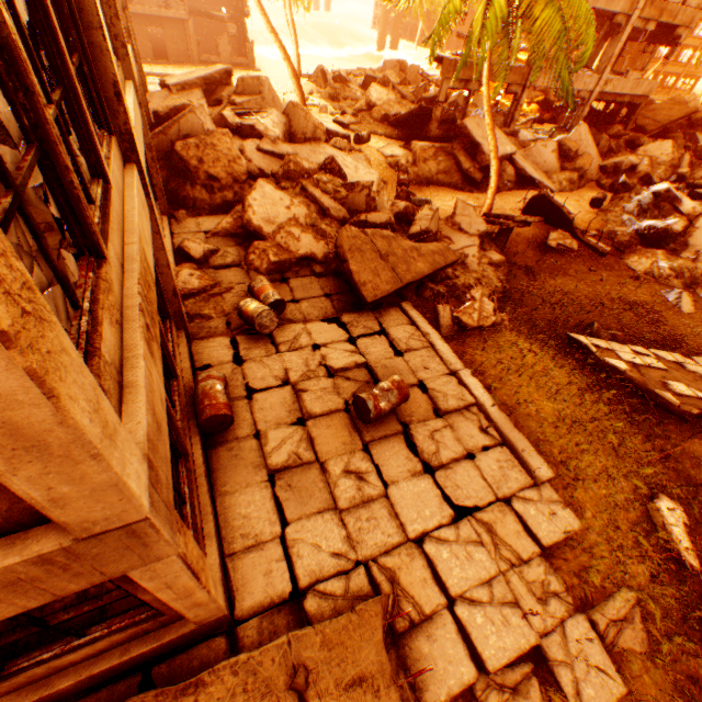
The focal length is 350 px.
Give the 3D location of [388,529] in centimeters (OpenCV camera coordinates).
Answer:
(56, 265, 521)

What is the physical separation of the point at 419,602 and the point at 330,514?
160 centimetres

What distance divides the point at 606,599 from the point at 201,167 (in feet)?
43.5

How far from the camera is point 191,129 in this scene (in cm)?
1034

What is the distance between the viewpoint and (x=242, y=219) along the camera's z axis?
972cm

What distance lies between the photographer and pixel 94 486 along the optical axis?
4.84 ft

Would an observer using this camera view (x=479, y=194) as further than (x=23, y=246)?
Yes

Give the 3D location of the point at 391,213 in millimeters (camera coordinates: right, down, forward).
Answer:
(1237, -4253, 10844)

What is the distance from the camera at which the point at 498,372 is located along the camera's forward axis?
8008mm

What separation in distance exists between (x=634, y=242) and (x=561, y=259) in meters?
3.69

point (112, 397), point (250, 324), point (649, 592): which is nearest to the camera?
point (112, 397)

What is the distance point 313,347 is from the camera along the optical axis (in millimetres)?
7574

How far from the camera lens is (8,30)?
1725 mm

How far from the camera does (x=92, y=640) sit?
11.1 feet

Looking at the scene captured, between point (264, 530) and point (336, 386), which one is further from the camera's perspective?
point (336, 386)

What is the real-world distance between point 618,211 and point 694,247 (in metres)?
3.38

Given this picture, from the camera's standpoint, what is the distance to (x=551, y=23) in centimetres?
948

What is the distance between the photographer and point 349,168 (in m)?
14.4

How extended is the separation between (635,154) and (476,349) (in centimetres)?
1987

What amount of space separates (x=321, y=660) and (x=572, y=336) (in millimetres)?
9667

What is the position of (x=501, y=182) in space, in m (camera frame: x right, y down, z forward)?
(7.01, -7.82, 16.31)

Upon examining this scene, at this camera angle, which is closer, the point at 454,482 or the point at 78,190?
the point at 78,190

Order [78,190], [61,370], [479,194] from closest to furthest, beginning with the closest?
[61,370]
[78,190]
[479,194]
